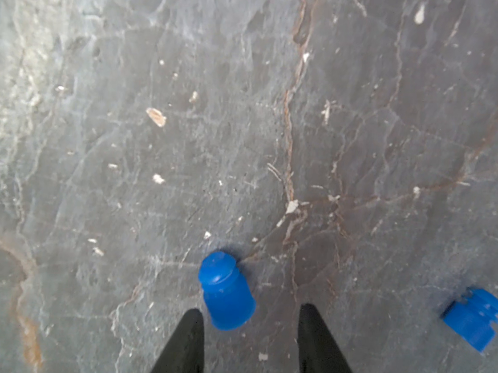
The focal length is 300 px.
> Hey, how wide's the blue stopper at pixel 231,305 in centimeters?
1.6 cm
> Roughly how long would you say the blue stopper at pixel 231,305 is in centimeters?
2.7 cm
